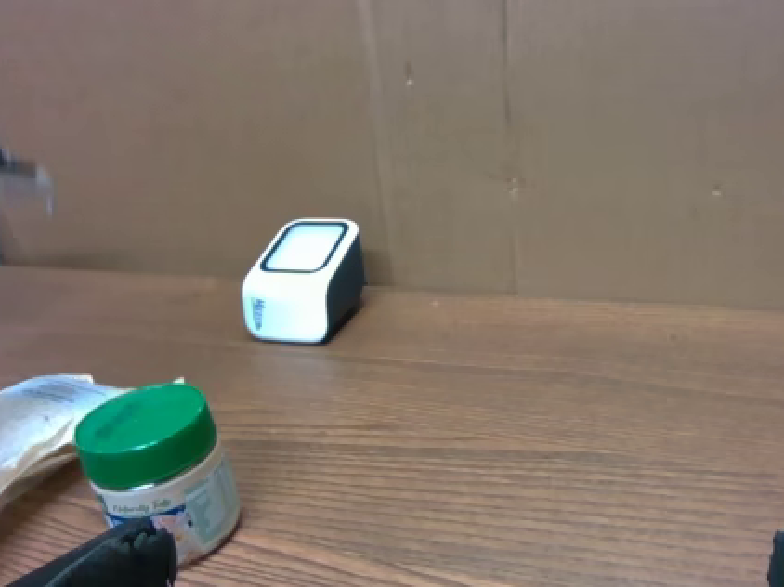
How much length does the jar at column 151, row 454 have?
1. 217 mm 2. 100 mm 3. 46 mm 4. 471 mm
2
